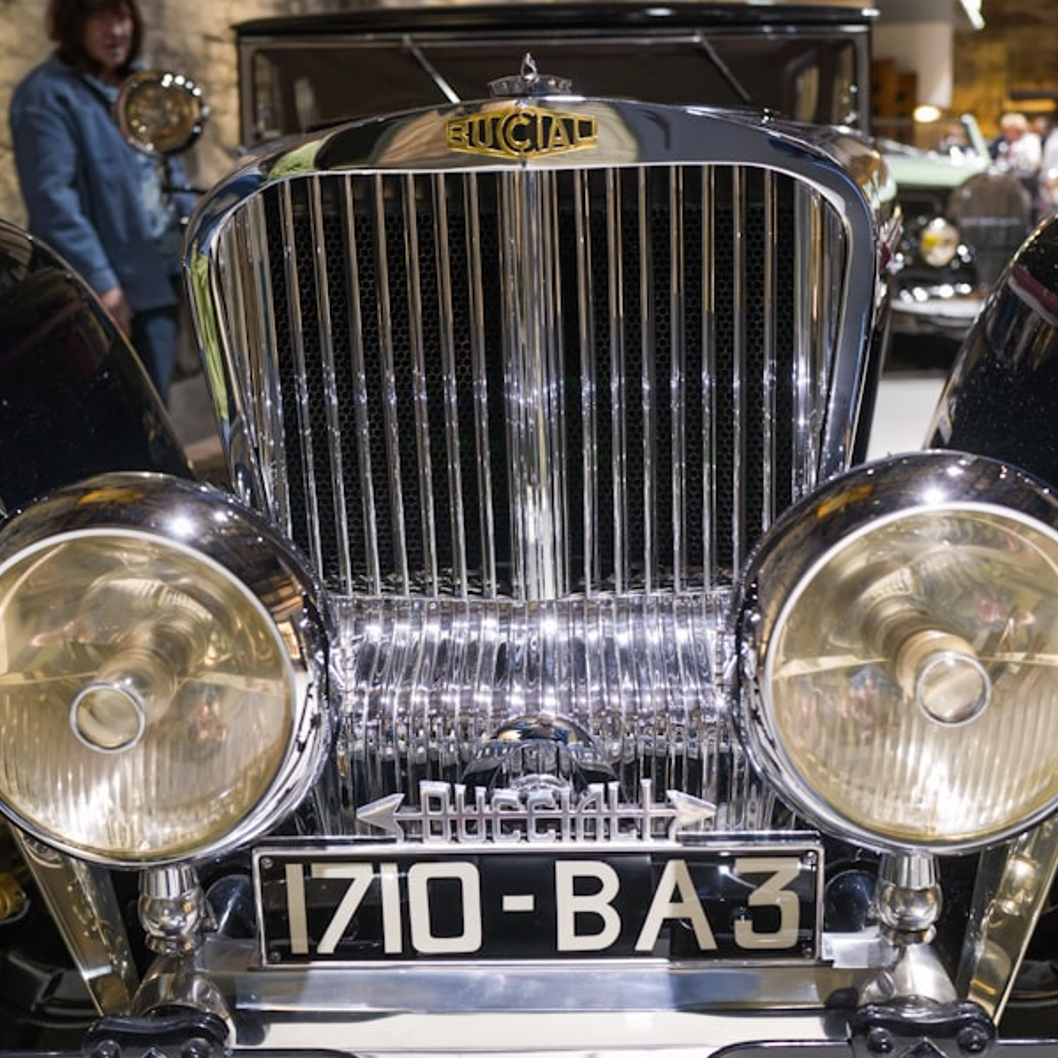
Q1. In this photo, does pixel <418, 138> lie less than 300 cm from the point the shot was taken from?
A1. yes

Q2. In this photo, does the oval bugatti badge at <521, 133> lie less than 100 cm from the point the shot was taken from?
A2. no

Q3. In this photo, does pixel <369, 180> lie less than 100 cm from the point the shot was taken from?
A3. no

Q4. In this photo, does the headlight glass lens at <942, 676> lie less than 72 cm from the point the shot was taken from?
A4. no

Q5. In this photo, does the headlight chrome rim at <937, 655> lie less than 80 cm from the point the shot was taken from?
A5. no

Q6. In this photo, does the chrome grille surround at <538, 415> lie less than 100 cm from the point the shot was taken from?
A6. no

